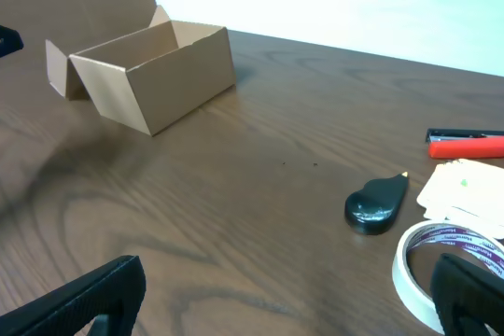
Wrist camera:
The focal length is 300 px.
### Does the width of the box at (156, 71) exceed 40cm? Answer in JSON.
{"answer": false}

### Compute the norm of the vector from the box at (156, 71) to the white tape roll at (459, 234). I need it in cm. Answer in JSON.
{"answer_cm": 39.9}

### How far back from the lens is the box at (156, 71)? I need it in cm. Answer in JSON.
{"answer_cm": 40.2}

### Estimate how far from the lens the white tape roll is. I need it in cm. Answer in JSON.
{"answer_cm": 26.0}

